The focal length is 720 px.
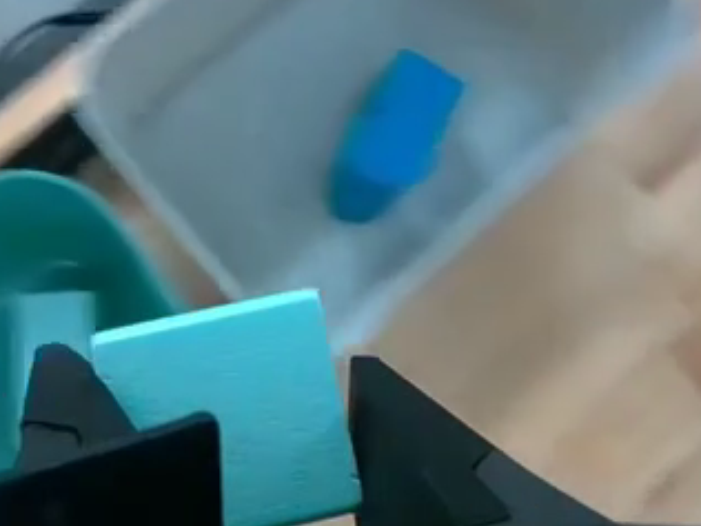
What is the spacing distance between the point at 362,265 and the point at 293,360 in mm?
227

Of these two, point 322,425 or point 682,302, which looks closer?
point 322,425

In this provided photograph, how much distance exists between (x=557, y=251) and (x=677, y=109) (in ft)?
0.30

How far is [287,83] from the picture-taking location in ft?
1.06

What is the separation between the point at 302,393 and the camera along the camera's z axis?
92 millimetres

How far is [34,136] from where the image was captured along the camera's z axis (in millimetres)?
293

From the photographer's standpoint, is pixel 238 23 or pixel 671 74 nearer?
pixel 238 23

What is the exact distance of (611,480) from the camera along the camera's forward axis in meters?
0.33

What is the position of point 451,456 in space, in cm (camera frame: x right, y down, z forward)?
(1.0, 2.0, 7.7)

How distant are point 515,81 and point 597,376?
0.14m

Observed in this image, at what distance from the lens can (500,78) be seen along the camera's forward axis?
1.111ft

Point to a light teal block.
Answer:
[220,418]

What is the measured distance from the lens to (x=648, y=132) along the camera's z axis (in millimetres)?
351

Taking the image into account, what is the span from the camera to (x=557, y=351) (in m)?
0.33

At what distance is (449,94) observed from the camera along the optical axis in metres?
0.30

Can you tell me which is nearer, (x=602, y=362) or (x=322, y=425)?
(x=322, y=425)

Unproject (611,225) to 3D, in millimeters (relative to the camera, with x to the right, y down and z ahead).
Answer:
(117, -17, 342)
